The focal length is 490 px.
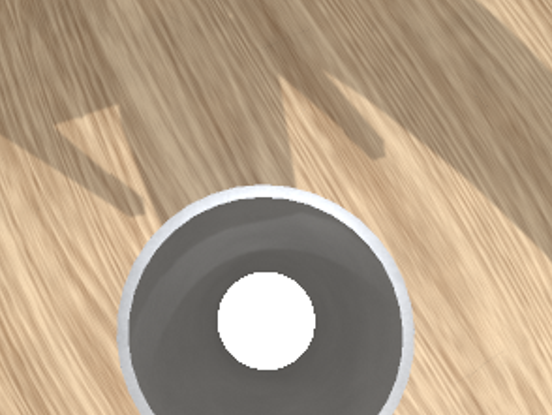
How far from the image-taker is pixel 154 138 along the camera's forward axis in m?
0.240

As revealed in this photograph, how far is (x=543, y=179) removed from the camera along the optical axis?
241 mm

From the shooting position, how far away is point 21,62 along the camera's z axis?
0.812 feet

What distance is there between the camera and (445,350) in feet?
0.728

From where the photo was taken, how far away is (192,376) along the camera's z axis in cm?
15.0

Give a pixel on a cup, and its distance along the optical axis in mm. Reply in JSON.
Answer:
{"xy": [265, 335], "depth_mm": 218}

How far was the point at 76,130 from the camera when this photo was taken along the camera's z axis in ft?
0.788
